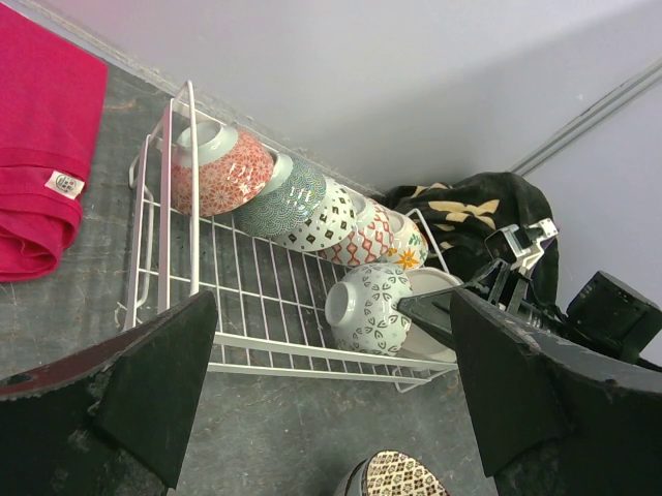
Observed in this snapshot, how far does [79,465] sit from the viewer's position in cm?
7.0

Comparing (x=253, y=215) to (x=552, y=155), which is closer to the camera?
(x=253, y=215)

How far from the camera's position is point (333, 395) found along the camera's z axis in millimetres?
480

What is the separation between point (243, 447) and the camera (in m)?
0.365

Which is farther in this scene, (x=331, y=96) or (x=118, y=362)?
(x=331, y=96)

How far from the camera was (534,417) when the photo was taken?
86 mm

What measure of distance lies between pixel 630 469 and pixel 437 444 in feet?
1.863

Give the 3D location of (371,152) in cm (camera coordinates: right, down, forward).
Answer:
(6.9, -18.7, 79.4)

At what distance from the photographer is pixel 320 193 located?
1.500ft

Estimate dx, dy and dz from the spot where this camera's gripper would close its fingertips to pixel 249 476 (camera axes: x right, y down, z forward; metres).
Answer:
(-0.074, 0.183, 0.204)

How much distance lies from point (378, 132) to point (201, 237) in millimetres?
421

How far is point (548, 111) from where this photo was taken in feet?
2.669

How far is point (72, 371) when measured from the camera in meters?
0.079

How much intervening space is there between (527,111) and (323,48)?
0.451 m

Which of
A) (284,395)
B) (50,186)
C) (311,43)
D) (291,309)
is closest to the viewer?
(50,186)

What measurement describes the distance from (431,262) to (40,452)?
70.3 centimetres

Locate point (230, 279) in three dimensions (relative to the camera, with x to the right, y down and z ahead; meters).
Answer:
(-0.123, 0.037, 0.466)

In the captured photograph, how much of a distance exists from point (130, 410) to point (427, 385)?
0.606 m

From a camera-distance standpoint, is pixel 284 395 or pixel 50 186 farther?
pixel 284 395

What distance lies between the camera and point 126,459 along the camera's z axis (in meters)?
0.085

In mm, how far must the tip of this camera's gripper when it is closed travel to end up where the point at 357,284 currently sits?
304

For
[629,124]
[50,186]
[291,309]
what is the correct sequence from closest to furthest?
[50,186], [291,309], [629,124]

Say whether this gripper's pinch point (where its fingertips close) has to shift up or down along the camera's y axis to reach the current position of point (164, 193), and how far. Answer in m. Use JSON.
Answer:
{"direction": "up", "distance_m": 0.063}

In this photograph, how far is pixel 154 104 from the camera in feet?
1.803

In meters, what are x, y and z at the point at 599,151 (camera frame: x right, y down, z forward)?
(0.552, -0.202, 0.839)

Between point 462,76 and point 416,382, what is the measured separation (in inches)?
20.19

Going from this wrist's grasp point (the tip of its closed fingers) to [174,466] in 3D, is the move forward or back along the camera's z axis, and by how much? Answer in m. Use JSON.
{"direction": "back", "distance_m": 0.040}
